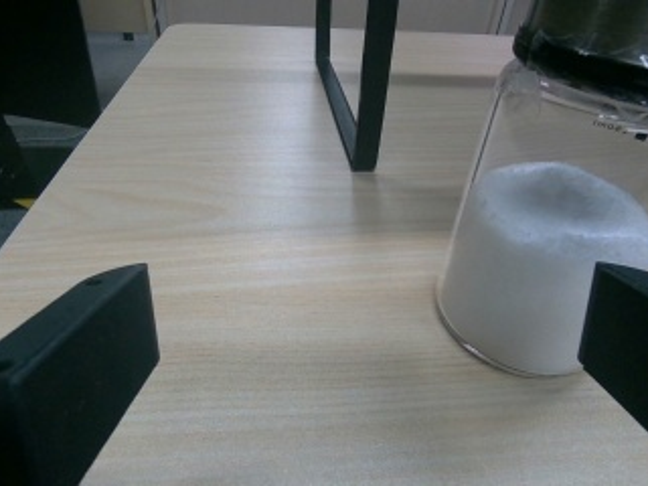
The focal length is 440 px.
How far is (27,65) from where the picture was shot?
117.0 centimetres

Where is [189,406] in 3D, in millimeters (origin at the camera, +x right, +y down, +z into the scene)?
(-57, 69, 187)

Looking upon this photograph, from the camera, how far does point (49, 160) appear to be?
1.34 m

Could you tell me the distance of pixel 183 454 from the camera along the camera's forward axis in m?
0.17

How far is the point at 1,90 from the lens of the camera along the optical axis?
1.23 metres

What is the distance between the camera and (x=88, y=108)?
1234mm

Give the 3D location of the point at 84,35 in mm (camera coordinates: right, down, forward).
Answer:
(-605, -524, 1109)

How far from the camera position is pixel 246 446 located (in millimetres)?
175

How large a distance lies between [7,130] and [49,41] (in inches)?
12.04

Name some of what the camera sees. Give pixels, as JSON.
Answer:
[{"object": "jar", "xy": [572, 231]}]

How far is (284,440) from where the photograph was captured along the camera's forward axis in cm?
17.7

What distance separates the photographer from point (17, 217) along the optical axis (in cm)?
113.3
